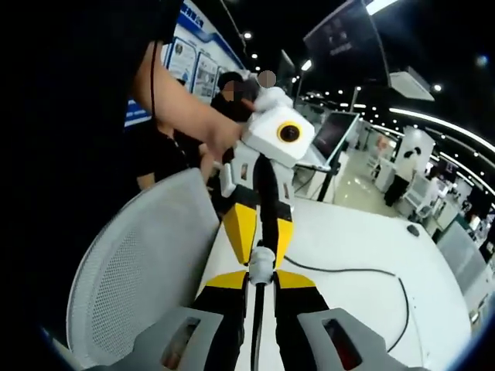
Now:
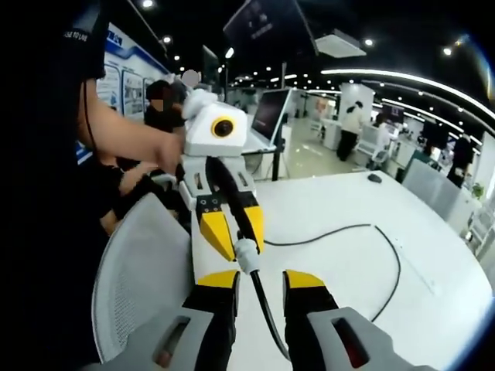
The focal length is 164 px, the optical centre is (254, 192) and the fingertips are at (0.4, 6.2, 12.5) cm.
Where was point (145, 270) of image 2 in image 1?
[161, 238]
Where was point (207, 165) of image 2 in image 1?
[257, 163]
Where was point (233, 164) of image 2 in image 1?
[281, 172]
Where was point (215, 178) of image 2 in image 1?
[258, 180]
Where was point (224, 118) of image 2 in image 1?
[292, 124]
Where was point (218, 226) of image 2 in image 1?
[246, 222]
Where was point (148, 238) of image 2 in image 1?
[178, 210]
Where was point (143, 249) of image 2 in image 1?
[168, 217]
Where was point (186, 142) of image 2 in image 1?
[247, 131]
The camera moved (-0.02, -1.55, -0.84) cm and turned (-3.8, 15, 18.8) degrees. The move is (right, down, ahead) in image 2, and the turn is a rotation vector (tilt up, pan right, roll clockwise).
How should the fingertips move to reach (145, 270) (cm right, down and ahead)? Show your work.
Same point in image 1: (161, 238)
Lens distortion: too large to triangulate
Estimated depth ≈ 22.8 cm
Right of the camera ≈ -20.0 cm
Down from the camera ≈ 14.3 cm
Offset = (right, down, depth) - fingertips = (-20.0, 14.3, 22.8) - (0.4, 6.2, 12.5) = (-20.4, 8.1, 10.3) cm
Between the fingers? no
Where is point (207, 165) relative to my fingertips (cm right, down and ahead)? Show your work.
Same point in image 1: (257, 163)
Lens distortion: small
With the camera's turn undone = (257, 163) rotated by (3.8, -15, -18.8) degrees = (202, 158)
Parallax in y = 158 - 165 = -7 px, too small to triangulate
Estimated depth ≈ 19.2 cm
Right of the camera ≈ -5.7 cm
Down from the camera ≈ -3.2 cm
Offset = (right, down, depth) - fingertips = (-5.7, -3.2, 19.2) - (0.4, 6.2, 12.5) = (-6.1, -9.4, 6.7) cm
Between the fingers? no
